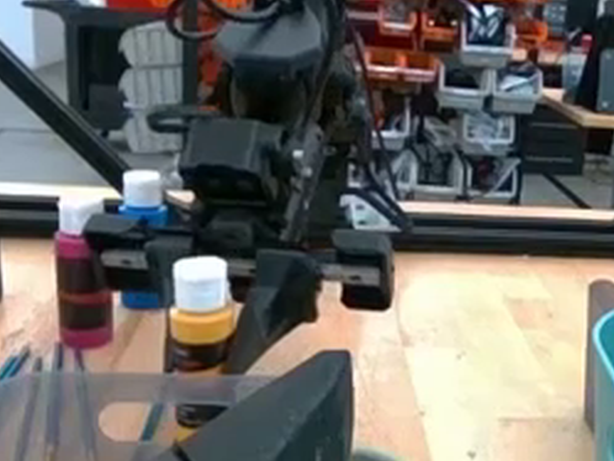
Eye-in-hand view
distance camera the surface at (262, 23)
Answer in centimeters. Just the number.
50.2
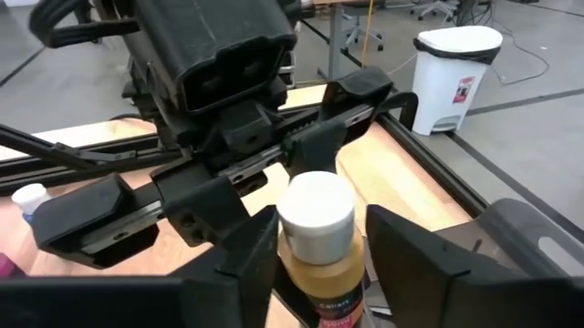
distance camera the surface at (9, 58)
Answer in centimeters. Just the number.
317.9
